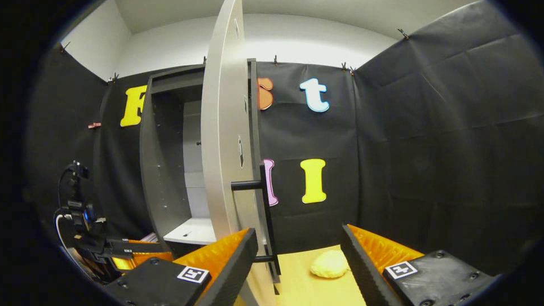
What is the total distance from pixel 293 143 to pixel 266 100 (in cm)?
32.2

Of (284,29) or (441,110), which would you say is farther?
(284,29)

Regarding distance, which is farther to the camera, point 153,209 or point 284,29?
point 284,29

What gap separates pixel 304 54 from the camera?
1115mm

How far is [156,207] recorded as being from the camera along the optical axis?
0.464m

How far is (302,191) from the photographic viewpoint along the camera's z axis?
0.926m

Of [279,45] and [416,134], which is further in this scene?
[279,45]

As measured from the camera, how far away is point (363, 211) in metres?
0.895

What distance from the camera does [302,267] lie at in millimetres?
627

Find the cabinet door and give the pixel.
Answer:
[223, 126]

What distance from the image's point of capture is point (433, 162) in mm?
506

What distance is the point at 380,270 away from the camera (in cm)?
6.3

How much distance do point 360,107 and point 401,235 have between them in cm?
87.7

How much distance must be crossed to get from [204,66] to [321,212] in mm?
956

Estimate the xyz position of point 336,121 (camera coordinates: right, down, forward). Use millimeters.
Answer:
(375, -211, 992)

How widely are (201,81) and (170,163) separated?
1.171 ft

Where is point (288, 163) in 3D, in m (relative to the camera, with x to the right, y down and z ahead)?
(0.089, 0.061, 0.943)

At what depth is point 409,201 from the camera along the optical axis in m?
0.606
